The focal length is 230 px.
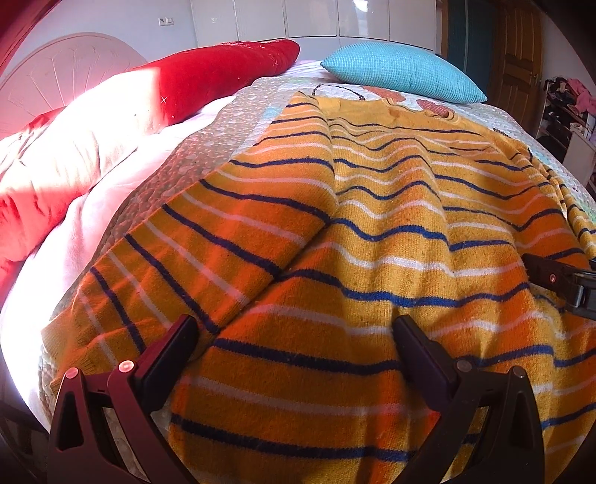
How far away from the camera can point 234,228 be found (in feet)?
0.471

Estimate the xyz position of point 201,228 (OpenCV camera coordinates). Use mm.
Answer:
(-67, -15, 154)

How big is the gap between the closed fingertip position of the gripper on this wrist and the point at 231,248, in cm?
5.2

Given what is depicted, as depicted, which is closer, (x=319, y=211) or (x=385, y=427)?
(x=385, y=427)

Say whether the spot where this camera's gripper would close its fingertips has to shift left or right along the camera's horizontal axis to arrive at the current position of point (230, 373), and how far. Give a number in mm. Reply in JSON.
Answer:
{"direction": "left", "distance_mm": 27}

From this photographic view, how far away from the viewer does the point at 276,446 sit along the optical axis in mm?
64

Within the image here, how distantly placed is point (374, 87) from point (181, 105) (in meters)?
0.416

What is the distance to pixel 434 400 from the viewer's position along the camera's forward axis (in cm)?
6.0

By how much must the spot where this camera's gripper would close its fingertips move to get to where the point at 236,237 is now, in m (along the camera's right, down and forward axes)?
(-0.036, -0.042, 0.006)

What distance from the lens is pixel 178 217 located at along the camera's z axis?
16.2 centimetres

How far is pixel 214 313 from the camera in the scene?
0.107 m

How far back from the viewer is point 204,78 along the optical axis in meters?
0.375

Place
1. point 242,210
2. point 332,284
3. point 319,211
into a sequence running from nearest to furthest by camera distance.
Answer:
point 332,284
point 319,211
point 242,210

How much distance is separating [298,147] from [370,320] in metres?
0.142

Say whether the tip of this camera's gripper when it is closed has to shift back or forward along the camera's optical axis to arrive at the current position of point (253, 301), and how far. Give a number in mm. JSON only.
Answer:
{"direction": "back", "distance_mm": 23}

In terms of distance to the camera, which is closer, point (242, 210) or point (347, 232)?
point (347, 232)

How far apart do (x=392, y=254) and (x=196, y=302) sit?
0.110m

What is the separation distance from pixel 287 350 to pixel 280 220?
0.074m

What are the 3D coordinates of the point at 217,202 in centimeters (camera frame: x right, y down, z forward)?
(-6.2, -3.7, 17.1)

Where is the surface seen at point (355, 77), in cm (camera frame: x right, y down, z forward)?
(13.9, -39.6, 40.8)

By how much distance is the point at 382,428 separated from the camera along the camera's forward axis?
0.069m

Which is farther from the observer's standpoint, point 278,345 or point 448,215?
point 448,215

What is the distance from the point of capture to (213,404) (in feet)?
0.241

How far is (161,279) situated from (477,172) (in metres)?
0.275

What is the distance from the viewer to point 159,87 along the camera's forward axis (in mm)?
288

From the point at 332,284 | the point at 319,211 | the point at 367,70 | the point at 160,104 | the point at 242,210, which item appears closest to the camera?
the point at 332,284

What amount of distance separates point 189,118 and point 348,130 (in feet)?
1.295
